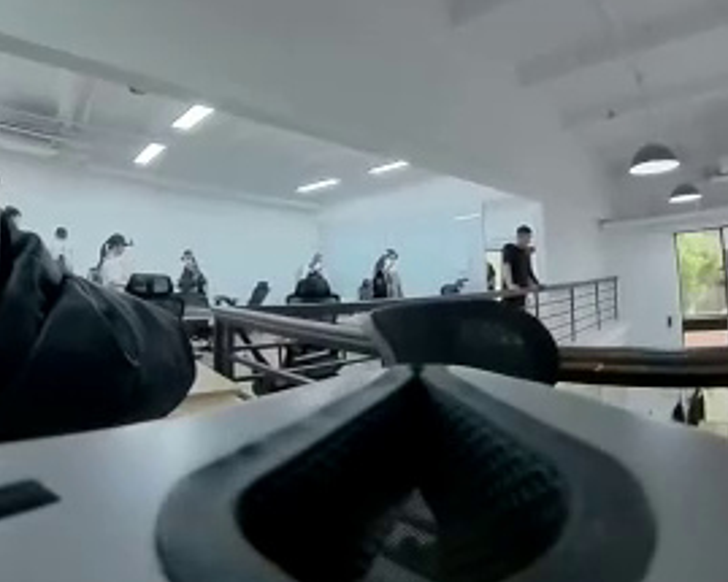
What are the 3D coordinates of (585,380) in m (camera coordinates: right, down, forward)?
(0.470, 0.217, 0.843)

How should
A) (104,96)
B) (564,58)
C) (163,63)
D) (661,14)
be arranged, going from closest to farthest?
1. (163,63)
2. (661,14)
3. (564,58)
4. (104,96)

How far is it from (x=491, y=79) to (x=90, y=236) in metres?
5.838

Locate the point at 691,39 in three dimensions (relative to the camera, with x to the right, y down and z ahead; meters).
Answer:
(3.408, -2.398, 2.837)

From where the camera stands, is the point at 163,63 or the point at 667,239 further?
the point at 667,239

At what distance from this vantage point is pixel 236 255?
6.589 m

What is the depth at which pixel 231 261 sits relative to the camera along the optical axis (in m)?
6.554

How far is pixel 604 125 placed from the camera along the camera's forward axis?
4.875 metres

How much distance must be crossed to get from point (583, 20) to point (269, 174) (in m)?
4.940

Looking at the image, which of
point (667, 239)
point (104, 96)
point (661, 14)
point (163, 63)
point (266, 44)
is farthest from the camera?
point (667, 239)

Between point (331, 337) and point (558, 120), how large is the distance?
537.9cm

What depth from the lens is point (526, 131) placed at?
4.504m

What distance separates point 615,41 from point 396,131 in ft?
8.810

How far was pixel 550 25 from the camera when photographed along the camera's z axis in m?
3.168

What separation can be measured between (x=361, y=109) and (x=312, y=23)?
0.724m

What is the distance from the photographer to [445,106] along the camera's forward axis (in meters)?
3.421

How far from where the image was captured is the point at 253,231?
6648 millimetres

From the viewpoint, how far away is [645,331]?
5.695 m

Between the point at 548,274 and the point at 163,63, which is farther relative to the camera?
the point at 548,274

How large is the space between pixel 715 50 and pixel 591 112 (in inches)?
74.79

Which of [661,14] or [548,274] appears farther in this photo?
[548,274]

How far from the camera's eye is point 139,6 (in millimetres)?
1655

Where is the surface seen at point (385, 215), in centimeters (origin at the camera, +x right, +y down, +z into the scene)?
(31.7, -112.8, 616.7)
